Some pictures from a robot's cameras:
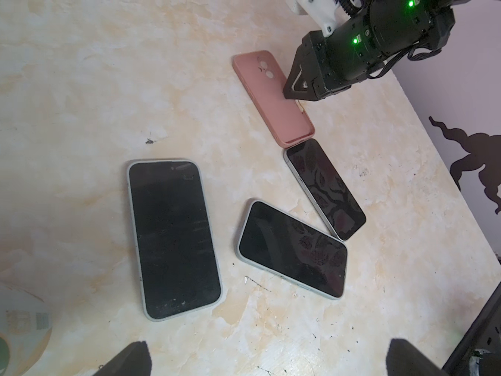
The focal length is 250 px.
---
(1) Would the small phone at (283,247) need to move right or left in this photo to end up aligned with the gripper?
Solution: Left
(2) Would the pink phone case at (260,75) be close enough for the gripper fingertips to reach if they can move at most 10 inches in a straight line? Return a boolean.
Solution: False
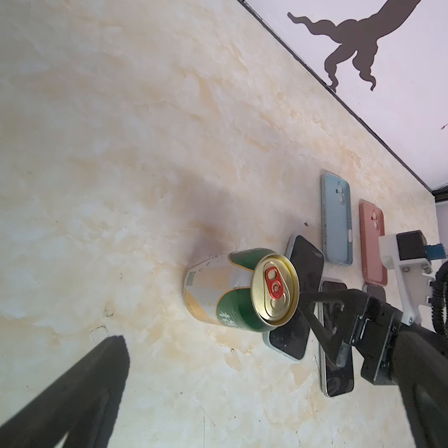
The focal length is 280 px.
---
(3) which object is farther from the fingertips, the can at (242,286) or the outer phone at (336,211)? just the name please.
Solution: The outer phone
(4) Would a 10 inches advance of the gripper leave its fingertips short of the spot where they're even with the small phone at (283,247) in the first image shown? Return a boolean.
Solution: False
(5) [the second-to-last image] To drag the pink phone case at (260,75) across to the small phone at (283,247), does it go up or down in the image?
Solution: Down
